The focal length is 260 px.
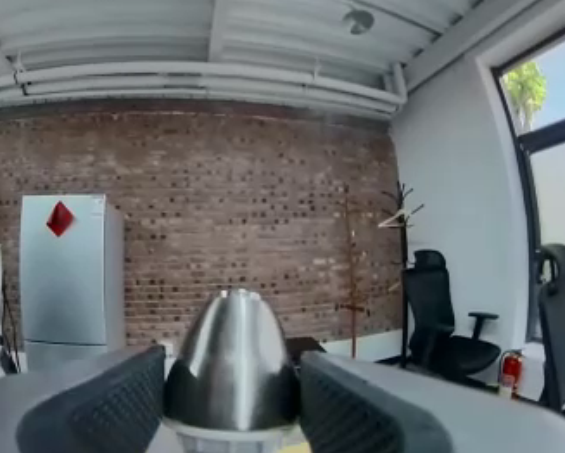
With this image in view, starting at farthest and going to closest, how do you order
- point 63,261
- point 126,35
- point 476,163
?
point 476,163, point 126,35, point 63,261

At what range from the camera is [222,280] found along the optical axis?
1.993 m

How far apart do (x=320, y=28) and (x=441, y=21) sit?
3.447 feet

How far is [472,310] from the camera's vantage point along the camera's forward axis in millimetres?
1876

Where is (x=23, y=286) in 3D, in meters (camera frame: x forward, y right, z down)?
(0.994, -1.421, 0.350)

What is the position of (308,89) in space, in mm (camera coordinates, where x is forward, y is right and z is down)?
(2125, 254, -1194)

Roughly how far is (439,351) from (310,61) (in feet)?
8.782

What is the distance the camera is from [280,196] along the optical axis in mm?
2234

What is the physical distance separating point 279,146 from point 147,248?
1.431 meters

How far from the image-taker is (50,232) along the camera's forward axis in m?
1.083

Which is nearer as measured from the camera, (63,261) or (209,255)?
(63,261)

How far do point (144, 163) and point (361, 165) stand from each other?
80.45 inches

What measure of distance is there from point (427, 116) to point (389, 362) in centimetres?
241.8

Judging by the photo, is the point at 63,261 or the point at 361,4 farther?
the point at 361,4

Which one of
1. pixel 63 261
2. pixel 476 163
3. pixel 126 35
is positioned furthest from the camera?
pixel 476 163

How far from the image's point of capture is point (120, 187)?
5.846 ft

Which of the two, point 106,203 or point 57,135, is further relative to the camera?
point 57,135

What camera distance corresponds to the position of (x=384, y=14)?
1707 millimetres

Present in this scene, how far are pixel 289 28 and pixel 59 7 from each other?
179.2 centimetres

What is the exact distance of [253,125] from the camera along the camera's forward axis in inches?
87.60

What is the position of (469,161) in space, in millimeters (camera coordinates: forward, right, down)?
(1947, 1560, -519)

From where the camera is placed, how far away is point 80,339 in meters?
1.097

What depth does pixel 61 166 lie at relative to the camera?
63.57 inches
